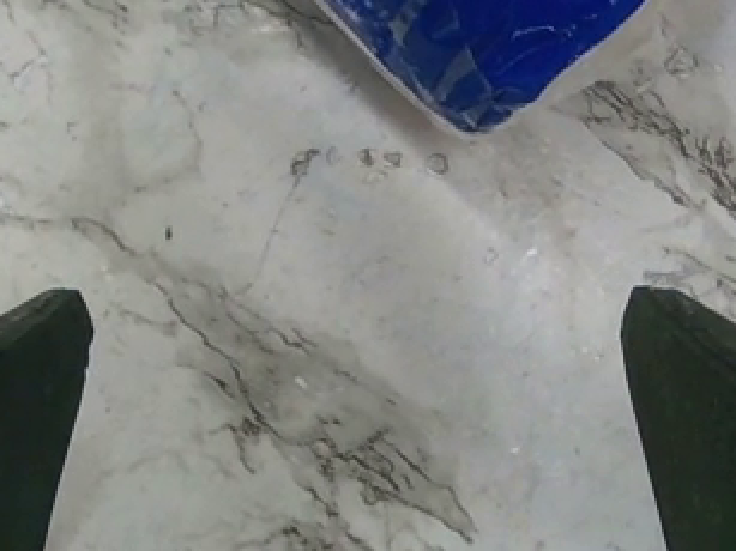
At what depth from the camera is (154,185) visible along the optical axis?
0.25 meters

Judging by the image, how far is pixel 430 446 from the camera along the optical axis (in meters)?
0.26

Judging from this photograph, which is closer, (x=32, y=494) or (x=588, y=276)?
(x=32, y=494)

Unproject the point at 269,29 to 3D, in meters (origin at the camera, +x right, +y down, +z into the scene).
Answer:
(-0.026, -0.066, 0.249)

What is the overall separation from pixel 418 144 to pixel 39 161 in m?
0.10

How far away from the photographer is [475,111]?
182mm

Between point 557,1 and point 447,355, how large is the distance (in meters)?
0.12

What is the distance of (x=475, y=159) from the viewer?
0.828 feet

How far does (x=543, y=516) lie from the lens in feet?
0.86

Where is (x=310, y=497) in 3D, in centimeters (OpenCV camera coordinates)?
(-1.5, 5.9, 26.0)

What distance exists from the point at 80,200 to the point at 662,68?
0.16 metres

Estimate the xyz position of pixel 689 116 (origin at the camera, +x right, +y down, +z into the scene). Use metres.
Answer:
(0.088, -0.043, 0.252)

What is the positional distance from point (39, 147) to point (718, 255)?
0.18 m

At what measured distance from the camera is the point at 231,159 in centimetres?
25.2

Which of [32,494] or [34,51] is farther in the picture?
[34,51]

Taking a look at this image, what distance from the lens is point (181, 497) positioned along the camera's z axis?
25.9 cm

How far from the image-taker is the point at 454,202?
25.3 centimetres

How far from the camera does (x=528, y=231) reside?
0.834 feet

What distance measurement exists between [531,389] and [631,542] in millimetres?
51

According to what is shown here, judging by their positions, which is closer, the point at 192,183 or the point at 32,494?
the point at 32,494

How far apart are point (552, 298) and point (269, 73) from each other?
9.7 cm
